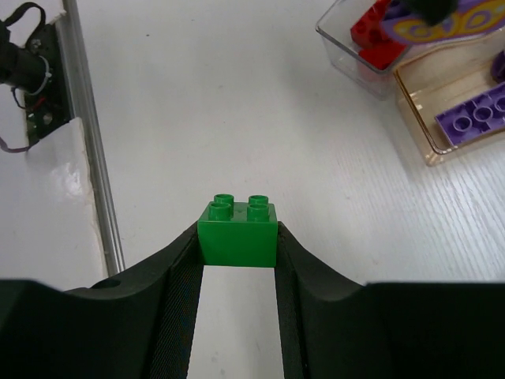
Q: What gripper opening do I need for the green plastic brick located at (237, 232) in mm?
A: 32
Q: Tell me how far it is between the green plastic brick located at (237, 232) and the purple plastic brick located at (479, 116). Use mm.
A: 250
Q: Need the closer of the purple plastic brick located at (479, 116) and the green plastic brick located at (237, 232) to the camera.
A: green plastic brick
